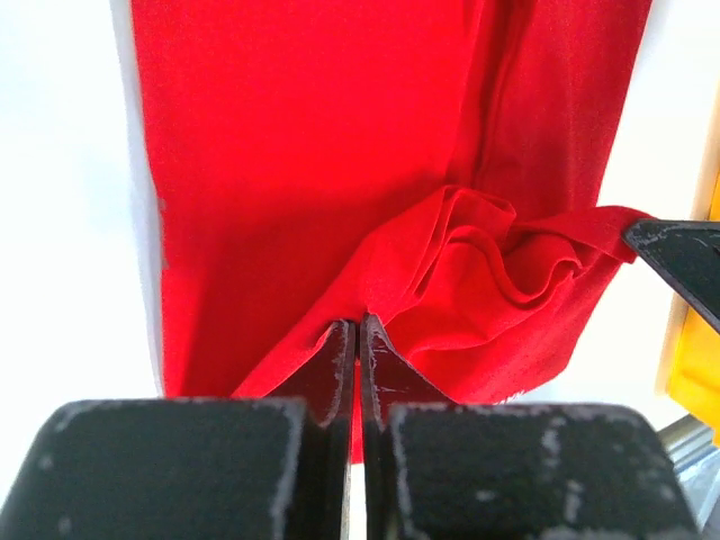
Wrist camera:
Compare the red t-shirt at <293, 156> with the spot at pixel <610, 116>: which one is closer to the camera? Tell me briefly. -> Closer: the red t-shirt at <293, 156>
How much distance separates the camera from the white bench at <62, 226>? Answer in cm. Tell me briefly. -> Looks like 14.8 centimeters.
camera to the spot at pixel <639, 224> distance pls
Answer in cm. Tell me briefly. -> Somewhere near 21.0 centimeters.
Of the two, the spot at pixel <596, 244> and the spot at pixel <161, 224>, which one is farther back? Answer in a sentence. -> The farther one is the spot at pixel <596, 244>.
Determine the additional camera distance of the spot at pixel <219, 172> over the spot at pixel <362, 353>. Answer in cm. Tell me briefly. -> About 4.7 centimeters.
